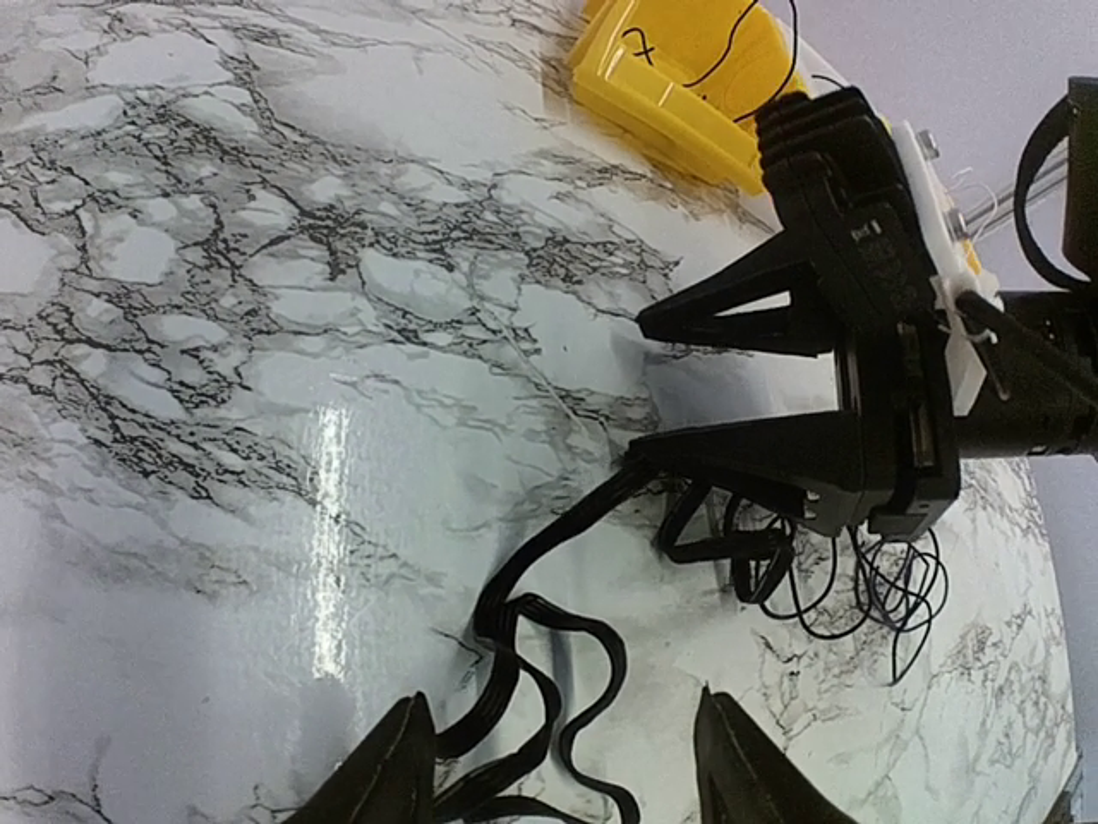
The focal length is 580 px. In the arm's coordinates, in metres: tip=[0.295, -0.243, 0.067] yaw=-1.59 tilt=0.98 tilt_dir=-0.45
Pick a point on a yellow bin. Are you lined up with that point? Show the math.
Yellow bin: pixel (680, 119)
Going straight down, the gripper lands at: (447, 705)
Gap right in the image ≈ 0.088 m
Gap up in the image ≈ 0.255 m
Image right, in the arm's axes = (cos(yaw), sin(yaw)) = (cos(-1.59), sin(-1.59)) = (-0.019, -1.000)
Image up, in the arm's axes = (-sin(yaw), cos(yaw)) = (1.000, -0.019)
Move = gap right × image right + gap up × image up = 0.088 × (-0.019, -1.000) + 0.255 × (1.000, -0.019) = (0.253, -0.093) m
Goal = tip + move = (0.295, -0.243) + (0.253, -0.093) = (0.548, -0.336) m
Distance to move = √(0.253² + (-0.093)²) = 0.270 m
Lined up (within 0.02 m)? 0.270 ≥ 0.02, so no
